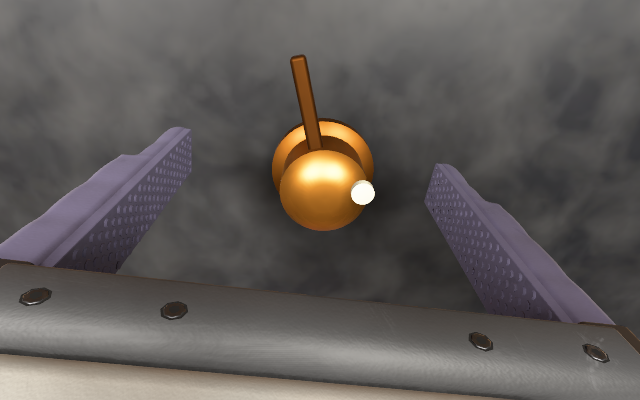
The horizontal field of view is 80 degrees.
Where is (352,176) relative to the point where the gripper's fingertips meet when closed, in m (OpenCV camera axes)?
(0.020, 0.006, -0.010)

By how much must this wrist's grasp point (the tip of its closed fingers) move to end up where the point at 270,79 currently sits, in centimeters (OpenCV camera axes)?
(-2.6, -5.3, 2.0)

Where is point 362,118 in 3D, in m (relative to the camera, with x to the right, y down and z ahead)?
(0.026, -0.051, 0.238)

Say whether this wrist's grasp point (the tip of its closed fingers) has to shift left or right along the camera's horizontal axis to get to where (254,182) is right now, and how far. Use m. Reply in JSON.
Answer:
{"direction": "left", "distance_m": 0.040}

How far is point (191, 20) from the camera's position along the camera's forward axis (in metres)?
0.213

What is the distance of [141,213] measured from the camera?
0.143 m

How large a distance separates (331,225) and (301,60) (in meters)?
0.086

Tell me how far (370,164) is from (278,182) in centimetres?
5.7

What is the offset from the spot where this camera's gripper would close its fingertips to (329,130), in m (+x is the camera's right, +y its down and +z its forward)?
(0.009, -0.022, 0.013)

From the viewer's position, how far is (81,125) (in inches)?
9.36

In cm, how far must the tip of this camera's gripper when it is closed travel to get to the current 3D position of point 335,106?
5.0

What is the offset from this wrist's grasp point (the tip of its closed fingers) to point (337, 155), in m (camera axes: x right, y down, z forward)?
(0.012, -0.005, -0.011)

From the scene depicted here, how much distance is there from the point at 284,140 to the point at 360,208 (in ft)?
0.197

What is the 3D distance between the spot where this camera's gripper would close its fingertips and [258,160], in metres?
0.056

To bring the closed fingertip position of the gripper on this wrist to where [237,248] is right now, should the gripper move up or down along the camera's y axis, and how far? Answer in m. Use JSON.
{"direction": "down", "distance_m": 0.053}

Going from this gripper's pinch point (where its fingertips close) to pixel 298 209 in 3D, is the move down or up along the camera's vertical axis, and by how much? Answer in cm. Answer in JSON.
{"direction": "down", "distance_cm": 2.3}

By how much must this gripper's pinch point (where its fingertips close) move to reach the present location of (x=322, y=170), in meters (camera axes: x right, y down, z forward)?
(0.005, 0.003, -0.013)

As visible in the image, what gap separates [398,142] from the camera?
0.806 ft

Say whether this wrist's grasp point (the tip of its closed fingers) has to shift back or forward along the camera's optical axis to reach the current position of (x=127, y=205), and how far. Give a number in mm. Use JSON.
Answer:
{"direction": "back", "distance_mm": 79}

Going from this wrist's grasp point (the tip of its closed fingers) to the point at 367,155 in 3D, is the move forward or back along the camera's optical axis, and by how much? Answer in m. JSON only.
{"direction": "forward", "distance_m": 0.021}
